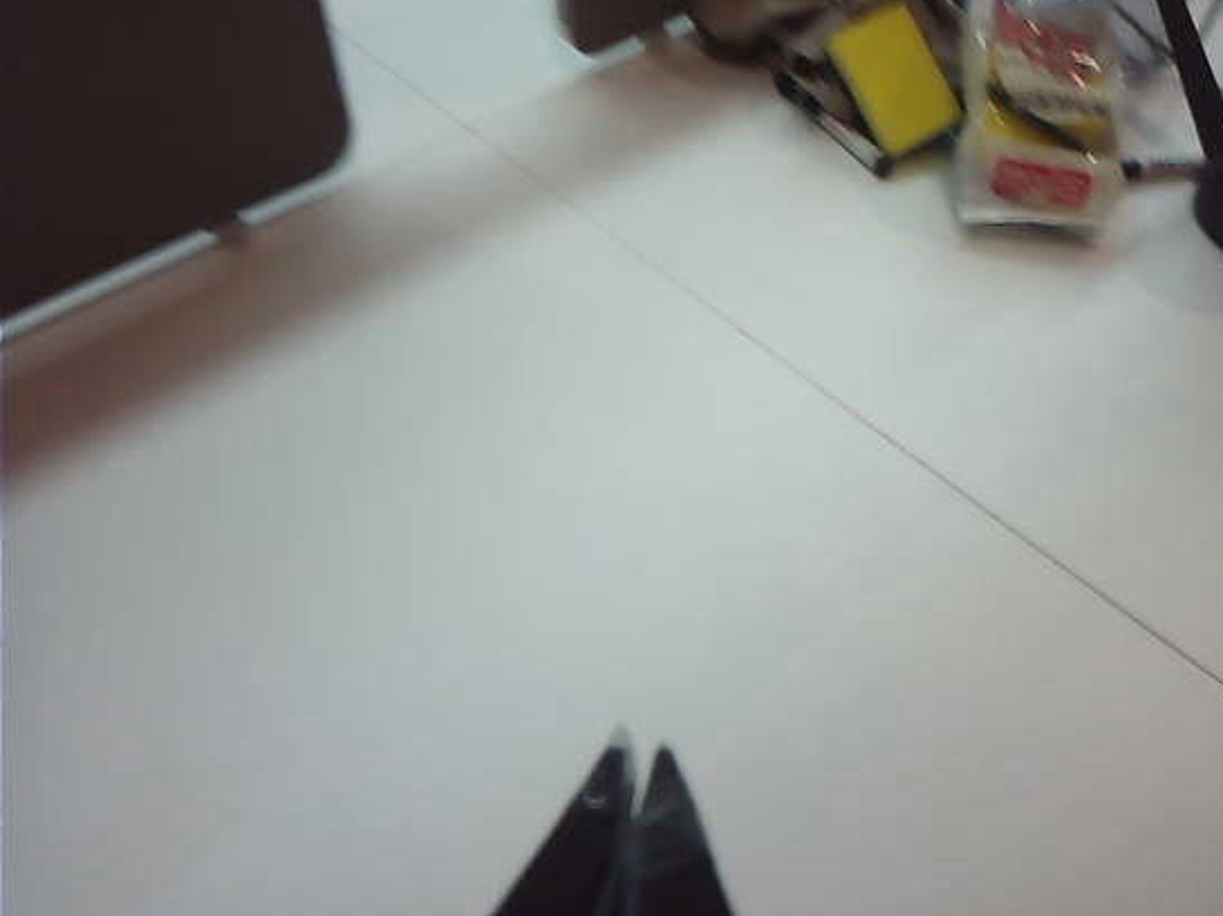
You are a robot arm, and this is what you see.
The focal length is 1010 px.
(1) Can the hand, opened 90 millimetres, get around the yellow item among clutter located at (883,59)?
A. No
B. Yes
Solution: B
